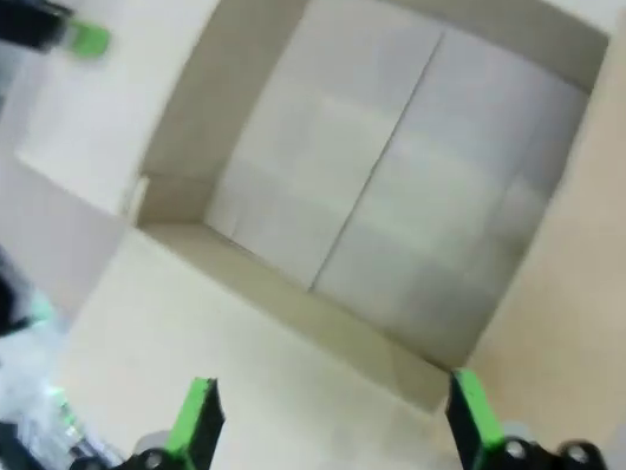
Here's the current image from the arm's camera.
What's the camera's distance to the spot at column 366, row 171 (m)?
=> Close to 0.334 m.
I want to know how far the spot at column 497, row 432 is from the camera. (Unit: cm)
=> The camera is 9.6 cm from the spot at column 497, row 432.
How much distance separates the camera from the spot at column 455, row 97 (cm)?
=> Roughly 31.2 cm from the viewpoint.
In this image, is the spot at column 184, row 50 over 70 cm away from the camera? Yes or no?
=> no
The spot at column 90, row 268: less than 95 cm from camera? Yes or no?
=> yes
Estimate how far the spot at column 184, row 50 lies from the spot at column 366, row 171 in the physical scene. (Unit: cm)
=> Estimated: 16.6 cm.
